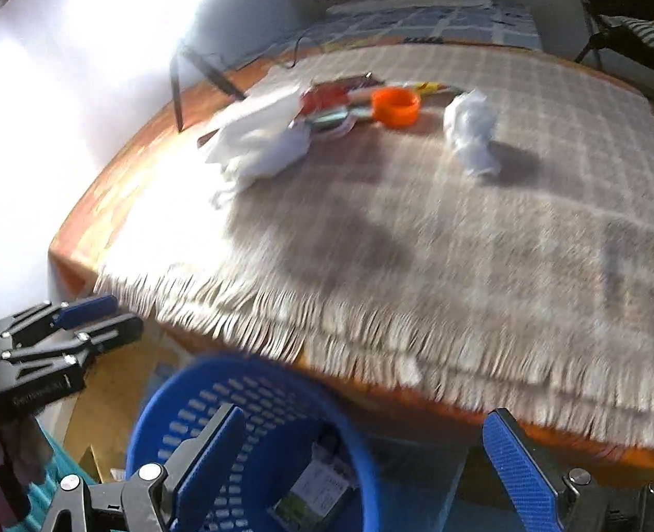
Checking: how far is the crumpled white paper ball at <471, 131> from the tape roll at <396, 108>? about 8.6 cm
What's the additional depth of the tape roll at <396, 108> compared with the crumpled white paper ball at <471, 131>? about 5.9 cm
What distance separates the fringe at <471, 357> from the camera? about 15.1 cm
